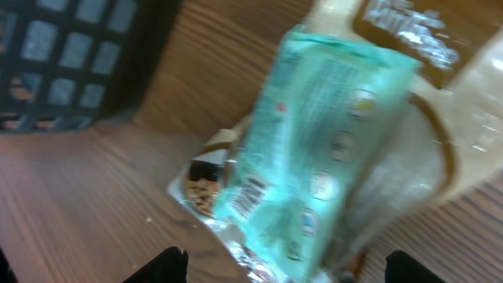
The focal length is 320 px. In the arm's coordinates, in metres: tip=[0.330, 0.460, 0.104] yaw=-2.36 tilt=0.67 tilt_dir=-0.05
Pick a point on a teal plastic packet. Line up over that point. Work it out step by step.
Teal plastic packet: pixel (333, 96)
Where the gripper would land: (361, 226)
Gap right in the image ≈ -0.007 m
Gap up in the image ≈ 0.060 m
Image right, in the arm's axes = (cos(yaw), sin(yaw)) = (cos(-2.36), sin(-2.36)) = (-0.710, -0.704)
Image up, in the arm's axes = (-sin(yaw), cos(yaw)) = (0.704, -0.710)
Move = gap right · image right + gap up · image up = -0.007 · (-0.710, -0.704) + 0.060 · (0.704, -0.710) = (0.047, -0.038) m
New position = tip + move = (0.330, 0.460) + (0.047, -0.038) = (0.377, 0.422) m
Distance to move = √(0.047² + (-0.038)²) = 0.060 m
Already lined up (within 0.02 m)? 0.060 ≥ 0.02, so no
